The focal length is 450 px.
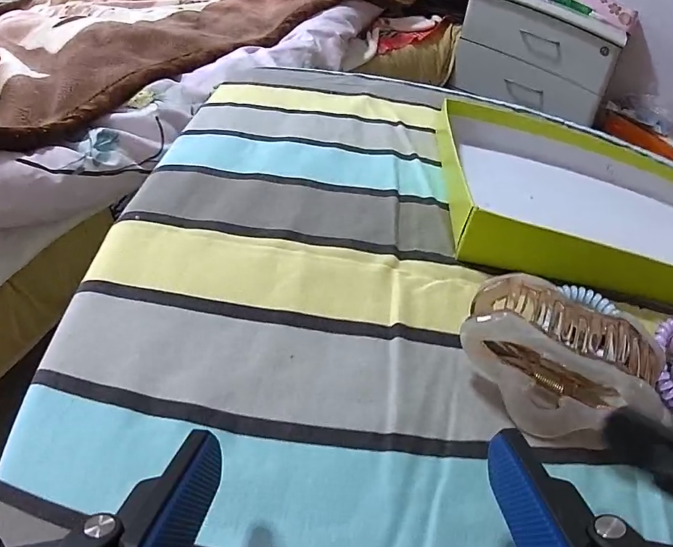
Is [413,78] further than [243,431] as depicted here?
Yes

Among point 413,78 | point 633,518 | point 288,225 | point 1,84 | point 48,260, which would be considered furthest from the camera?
point 413,78

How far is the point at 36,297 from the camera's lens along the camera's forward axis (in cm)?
43.4

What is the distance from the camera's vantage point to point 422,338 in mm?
189

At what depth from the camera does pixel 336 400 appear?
0.164 m

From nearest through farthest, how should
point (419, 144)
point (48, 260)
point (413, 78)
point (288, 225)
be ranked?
point (288, 225), point (419, 144), point (48, 260), point (413, 78)

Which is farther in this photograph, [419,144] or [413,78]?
[413,78]

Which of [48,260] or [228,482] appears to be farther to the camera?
[48,260]

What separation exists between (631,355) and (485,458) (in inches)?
2.70

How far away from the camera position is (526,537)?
0.079 meters

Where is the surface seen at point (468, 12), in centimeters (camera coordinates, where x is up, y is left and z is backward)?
(65.3, -31.4, -93.4)

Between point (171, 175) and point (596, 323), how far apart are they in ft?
0.789

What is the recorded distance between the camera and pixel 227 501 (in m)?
0.131

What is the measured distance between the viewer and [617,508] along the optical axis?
0.446 ft

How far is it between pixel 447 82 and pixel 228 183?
1.002 m

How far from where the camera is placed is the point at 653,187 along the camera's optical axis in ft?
1.064

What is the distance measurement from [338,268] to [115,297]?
0.106m

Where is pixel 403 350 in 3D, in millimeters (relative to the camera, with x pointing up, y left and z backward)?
(-32, -28, -183)

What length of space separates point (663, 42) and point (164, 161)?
1.496 meters

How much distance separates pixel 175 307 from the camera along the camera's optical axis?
187 millimetres

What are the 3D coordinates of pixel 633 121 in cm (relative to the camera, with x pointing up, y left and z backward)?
(47.8, -86.9, -105.9)

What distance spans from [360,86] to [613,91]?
125.1cm

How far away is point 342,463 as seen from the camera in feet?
0.478
